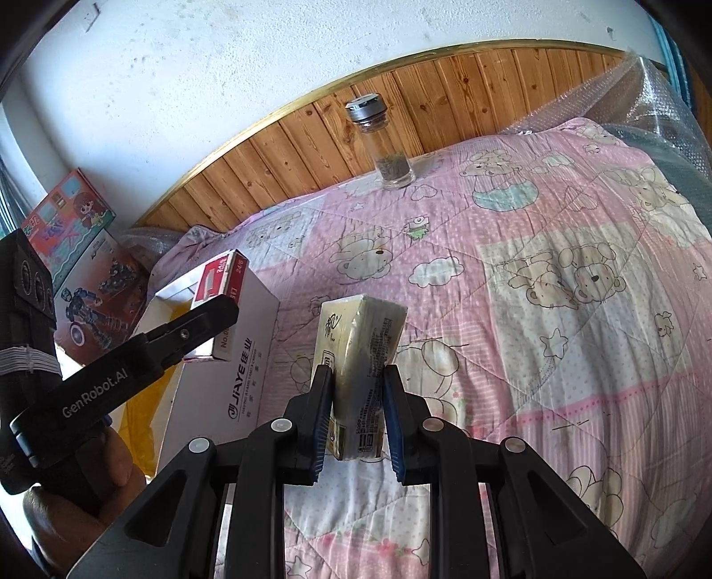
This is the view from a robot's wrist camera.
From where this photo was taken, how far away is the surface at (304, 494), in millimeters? About 214 millimeters.
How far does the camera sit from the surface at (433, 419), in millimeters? Its depth is about 80 millimeters.
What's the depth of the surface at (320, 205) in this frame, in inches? That's 22.7 inches.
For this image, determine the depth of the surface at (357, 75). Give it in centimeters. It's 41.8 centimeters away.
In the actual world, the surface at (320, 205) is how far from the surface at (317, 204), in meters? Straight line: 0.017 meters.
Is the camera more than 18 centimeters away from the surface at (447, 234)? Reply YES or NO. YES
